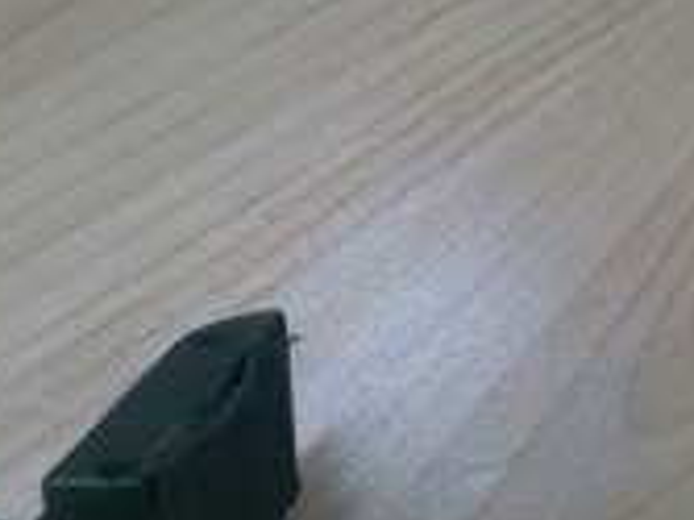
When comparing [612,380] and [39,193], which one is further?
[39,193]

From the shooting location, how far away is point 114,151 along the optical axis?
0.14 meters

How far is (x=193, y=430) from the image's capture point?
0.07 m

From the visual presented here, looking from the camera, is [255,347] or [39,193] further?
[39,193]

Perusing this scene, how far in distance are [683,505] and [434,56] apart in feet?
0.26

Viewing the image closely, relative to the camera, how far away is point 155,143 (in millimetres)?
139

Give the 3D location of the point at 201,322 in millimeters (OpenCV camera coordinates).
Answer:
(-18, 8, 121)

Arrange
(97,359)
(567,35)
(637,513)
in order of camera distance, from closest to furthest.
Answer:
(637,513) → (97,359) → (567,35)

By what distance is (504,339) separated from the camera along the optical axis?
0.11 m

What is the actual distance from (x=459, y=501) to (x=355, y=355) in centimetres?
2.3

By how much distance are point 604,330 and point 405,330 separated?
2.6cm

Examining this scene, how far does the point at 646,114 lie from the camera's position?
131 mm

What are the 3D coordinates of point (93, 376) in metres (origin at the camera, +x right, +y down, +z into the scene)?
(-0.031, 0.015, 0.118)

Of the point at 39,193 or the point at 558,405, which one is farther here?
the point at 39,193

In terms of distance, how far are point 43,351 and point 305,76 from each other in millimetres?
55

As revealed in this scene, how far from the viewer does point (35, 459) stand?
113 millimetres

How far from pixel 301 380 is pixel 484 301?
0.03m

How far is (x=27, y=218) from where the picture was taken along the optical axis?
0.441 ft

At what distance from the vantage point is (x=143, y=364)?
11.8 cm

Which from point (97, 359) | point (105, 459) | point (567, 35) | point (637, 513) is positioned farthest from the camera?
point (567, 35)

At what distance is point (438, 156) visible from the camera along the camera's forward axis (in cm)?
13.1

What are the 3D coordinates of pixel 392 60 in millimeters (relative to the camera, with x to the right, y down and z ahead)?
(8, -31, 143)

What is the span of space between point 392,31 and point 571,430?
7.3cm
